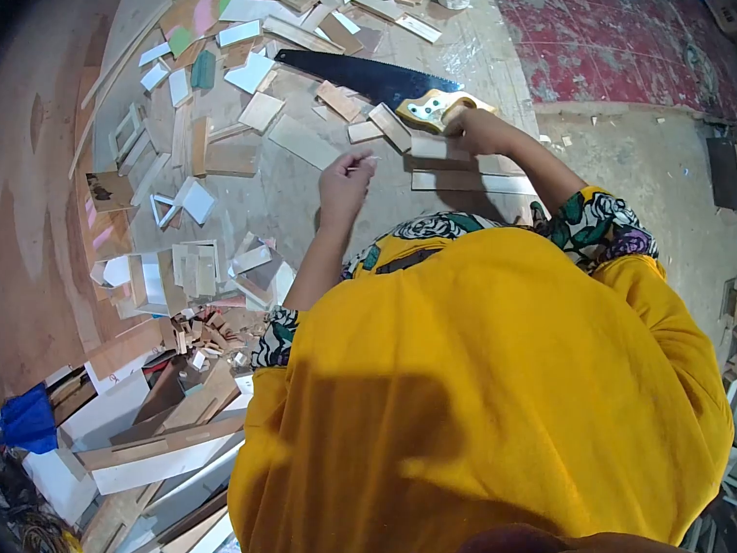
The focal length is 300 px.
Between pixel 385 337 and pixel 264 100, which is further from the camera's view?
pixel 264 100

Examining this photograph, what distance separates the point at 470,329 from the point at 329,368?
106mm

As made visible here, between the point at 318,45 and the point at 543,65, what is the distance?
995mm

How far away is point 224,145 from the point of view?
514 mm

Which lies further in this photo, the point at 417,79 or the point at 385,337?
the point at 417,79

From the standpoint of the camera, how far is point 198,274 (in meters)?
0.542

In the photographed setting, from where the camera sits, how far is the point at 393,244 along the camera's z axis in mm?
336

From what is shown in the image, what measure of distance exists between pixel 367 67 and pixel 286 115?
17.3 cm

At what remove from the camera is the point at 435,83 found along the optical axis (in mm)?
439

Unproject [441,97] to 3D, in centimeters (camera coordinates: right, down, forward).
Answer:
(11.7, -31.0, 43.7)

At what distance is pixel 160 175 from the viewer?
21.34 inches

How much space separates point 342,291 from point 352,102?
1.225 ft

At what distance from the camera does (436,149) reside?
0.428 metres

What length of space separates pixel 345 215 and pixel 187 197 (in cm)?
38.6

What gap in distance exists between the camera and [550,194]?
30.2 centimetres

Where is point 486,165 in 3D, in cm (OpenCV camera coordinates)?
(20.2, -19.6, 46.9)

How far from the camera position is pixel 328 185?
39.6 centimetres

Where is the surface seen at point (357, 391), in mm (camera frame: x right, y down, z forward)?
(-8, 77, 191)

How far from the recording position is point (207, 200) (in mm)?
531

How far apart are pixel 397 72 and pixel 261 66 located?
0.269 m
